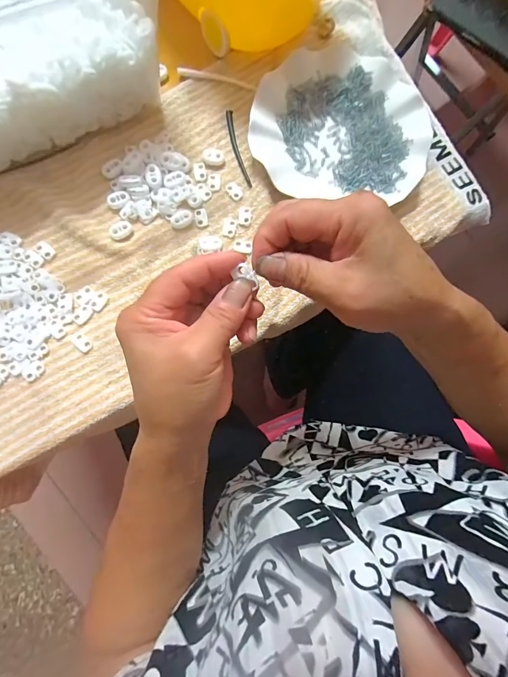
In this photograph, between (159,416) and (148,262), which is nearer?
(159,416)

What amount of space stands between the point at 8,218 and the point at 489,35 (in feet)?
2.119

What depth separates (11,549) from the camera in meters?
0.738

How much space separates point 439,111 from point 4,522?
1553 millimetres

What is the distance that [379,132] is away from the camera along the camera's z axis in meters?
0.368

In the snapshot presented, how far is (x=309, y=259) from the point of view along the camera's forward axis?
0.633 ft

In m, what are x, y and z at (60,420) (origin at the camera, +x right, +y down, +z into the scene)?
(-0.176, 0.075, 0.311)

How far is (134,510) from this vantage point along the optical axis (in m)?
0.220

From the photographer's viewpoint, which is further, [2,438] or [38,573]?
[38,573]

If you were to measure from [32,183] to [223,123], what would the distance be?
0.200 metres

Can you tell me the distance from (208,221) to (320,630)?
0.330 meters

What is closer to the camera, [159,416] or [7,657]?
[159,416]

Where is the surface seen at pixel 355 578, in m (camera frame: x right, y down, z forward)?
(0.057, 0.135, 0.192)

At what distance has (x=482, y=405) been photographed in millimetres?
255

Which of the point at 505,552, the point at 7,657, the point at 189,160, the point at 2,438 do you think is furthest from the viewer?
the point at 7,657

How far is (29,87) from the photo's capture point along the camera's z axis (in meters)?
0.265

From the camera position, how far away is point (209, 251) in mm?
342

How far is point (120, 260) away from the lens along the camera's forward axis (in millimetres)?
333

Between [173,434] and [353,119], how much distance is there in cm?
37.5

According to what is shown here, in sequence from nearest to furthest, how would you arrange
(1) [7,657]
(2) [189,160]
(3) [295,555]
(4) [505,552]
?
(4) [505,552] → (3) [295,555] → (2) [189,160] → (1) [7,657]

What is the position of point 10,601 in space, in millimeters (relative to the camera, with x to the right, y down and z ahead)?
(-512, 553, 720)

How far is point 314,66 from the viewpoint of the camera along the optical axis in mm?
366

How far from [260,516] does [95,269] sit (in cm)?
26.6
